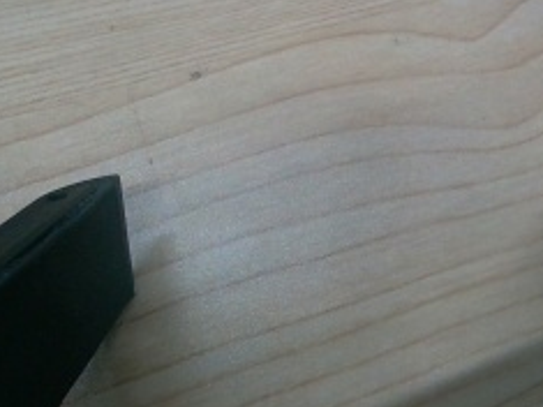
depth to the spot at pixel (x=433, y=172) = 10.5 centimetres
the spot at pixel (x=541, y=227) depth (from camera) = 9.8 centimetres
the spot at pixel (x=292, y=218) observed depth = 10.4 centimetres
the spot at pixel (x=518, y=193) camera range = 10.1 centimetres
the spot at pixel (x=440, y=213) depth value = 10.1 centimetres
distance from the spot at pixel (x=292, y=218) to the spot at pixel (x=433, y=172) = 3.2 centimetres
depth reading for the spot at pixel (x=165, y=287) = 10.2 centimetres
the spot at pixel (x=250, y=331) z-depth = 9.7 centimetres
